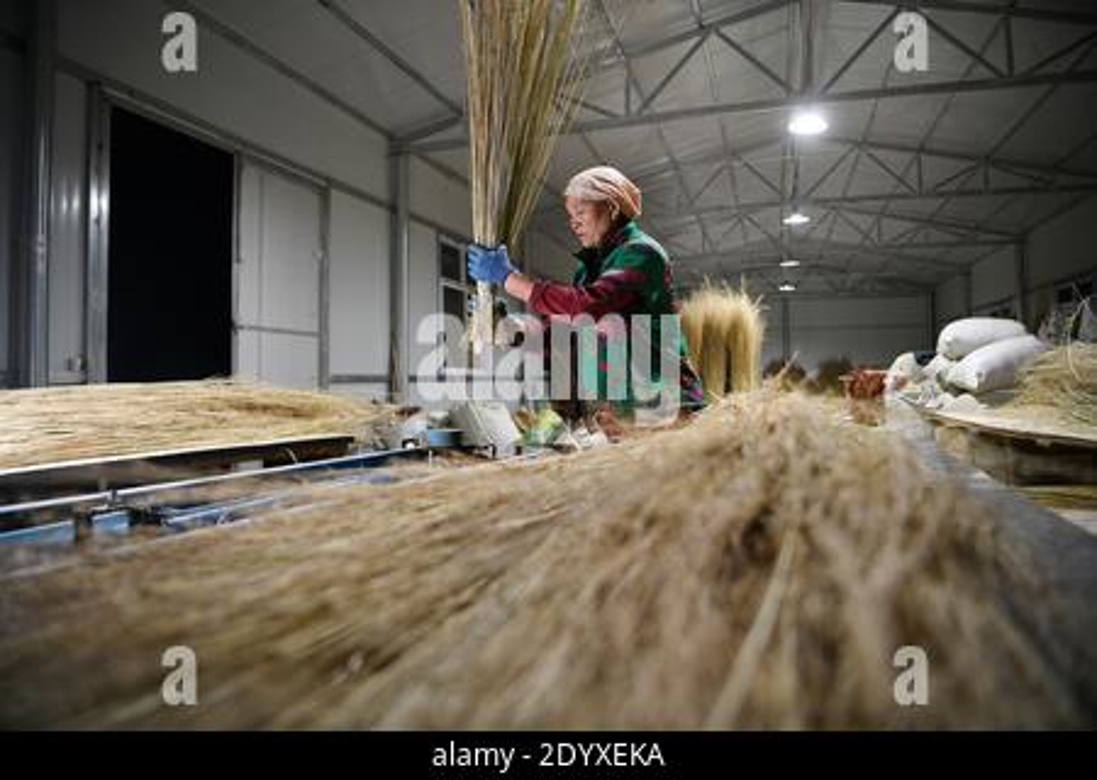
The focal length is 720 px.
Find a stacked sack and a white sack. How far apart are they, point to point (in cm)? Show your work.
Stacked sack: at (983, 354), depth ≈ 407.3 cm
White sack: at (995, 364), depth ≈ 396.2 cm
Gap in the image plane ≈ 5.9 cm
Depth gap = 407.3 − 396.2 = 11.1 cm
Total distance = √(gap in the image plane² + depth gap²) = √(5.9² + 11.1²) = 12.6 cm
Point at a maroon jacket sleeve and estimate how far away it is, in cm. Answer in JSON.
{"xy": [588, 296], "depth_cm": 251.1}
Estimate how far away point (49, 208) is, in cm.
398.9
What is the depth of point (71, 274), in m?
4.138
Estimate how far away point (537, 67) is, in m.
2.492
